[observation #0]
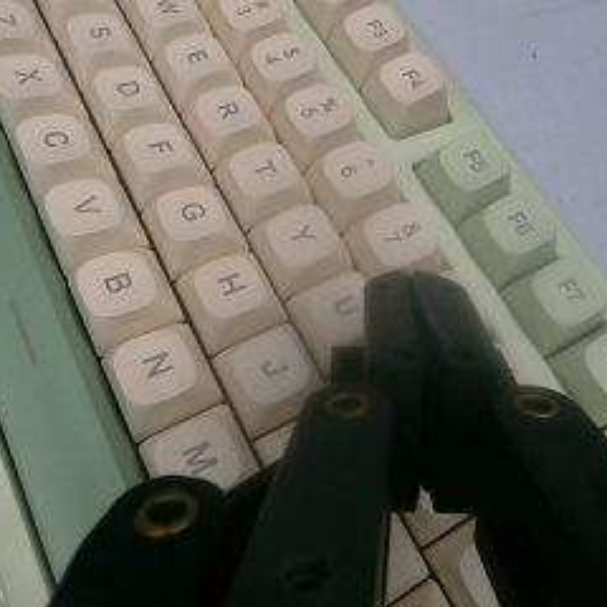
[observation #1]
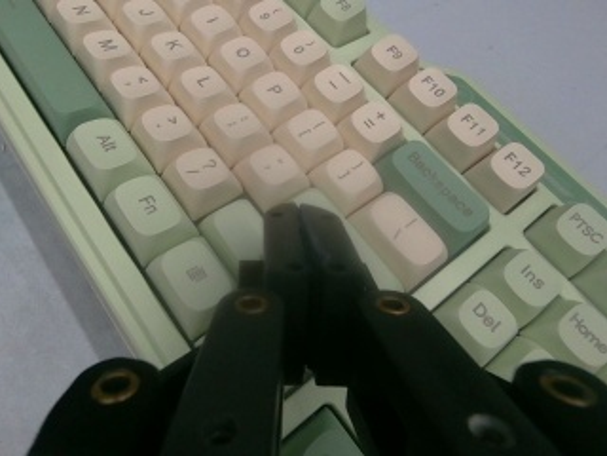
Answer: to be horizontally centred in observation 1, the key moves left.
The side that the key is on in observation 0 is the left.
